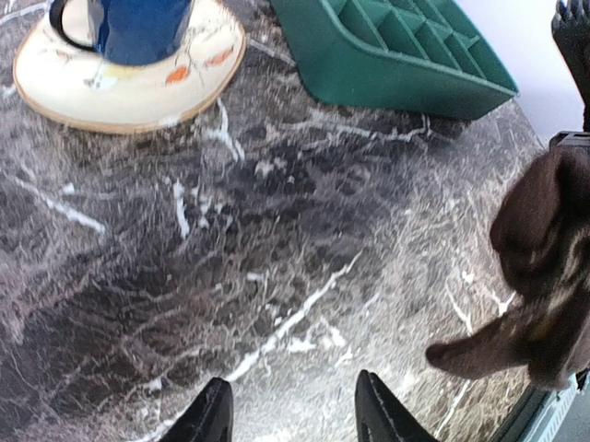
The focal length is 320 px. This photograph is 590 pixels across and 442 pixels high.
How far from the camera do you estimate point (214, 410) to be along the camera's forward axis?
7.2cm

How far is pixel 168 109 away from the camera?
204 millimetres

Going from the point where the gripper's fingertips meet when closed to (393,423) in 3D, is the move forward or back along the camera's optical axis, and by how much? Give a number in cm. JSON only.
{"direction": "back", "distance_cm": 3.1}

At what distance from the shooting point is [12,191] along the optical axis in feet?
0.532

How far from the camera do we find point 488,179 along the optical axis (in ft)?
1.144

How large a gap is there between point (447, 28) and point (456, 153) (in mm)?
185

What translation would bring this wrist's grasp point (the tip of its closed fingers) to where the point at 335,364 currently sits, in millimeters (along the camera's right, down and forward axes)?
(31, 45, 111)

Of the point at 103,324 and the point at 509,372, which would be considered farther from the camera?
the point at 509,372

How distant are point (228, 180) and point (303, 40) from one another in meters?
0.153

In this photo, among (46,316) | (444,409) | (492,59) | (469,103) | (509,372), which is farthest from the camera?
(492,59)

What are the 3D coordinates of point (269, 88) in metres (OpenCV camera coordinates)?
(-0.016, -0.120, 0.268)

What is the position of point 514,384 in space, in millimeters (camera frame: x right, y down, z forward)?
(255, 182, 257)

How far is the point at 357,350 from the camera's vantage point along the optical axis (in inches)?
8.36

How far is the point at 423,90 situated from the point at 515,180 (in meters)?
0.240

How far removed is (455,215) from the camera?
298 mm

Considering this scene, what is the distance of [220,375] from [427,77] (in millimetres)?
294

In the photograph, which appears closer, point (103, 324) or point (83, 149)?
point (103, 324)

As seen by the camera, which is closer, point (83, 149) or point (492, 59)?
point (83, 149)

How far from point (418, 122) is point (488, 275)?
18.8cm

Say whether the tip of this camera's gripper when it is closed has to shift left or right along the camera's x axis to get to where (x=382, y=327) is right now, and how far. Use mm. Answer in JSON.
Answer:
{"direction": "right", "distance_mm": 70}

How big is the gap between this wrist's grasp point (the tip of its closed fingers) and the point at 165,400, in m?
0.113

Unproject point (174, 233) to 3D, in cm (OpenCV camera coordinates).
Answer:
(-7.3, 0.7, 19.7)

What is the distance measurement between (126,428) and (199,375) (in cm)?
5.9

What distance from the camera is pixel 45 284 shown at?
6.10 inches

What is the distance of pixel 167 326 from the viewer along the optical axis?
0.176 meters

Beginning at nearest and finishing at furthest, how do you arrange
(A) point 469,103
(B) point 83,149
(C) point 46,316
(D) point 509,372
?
(C) point 46,316 < (B) point 83,149 < (D) point 509,372 < (A) point 469,103

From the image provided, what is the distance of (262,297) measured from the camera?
0.203 m
